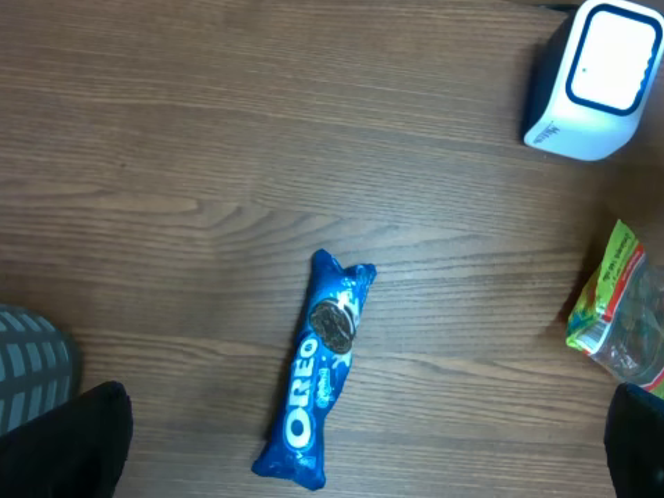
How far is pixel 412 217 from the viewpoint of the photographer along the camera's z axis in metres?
0.434

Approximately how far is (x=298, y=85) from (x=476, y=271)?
0.823ft

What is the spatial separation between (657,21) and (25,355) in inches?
21.90

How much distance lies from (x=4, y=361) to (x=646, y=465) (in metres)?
0.322

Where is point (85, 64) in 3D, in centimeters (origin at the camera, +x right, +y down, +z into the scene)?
(-22.9, -17.2, 43.2)

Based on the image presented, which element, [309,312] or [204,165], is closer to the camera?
[309,312]

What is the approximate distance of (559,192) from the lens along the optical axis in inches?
17.54

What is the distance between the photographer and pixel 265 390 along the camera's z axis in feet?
1.339

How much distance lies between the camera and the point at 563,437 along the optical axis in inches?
16.46

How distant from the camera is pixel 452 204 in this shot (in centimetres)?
43.7

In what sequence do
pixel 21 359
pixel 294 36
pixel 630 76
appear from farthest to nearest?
pixel 294 36 → pixel 630 76 → pixel 21 359

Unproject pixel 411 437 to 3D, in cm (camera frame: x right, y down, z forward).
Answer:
(7.4, 17.5, 41.1)

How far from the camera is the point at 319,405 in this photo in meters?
0.373

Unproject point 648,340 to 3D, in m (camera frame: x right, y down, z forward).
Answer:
(0.291, 0.084, 0.392)

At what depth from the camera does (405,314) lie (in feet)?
1.387

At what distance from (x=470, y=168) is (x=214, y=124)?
253 mm

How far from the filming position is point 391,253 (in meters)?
0.429

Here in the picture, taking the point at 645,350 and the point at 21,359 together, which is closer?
the point at 21,359

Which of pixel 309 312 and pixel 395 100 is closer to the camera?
pixel 309 312

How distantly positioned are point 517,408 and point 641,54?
342 mm

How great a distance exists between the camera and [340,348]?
382 mm

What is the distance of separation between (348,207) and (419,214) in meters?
0.069

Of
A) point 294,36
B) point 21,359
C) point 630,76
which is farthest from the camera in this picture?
point 294,36
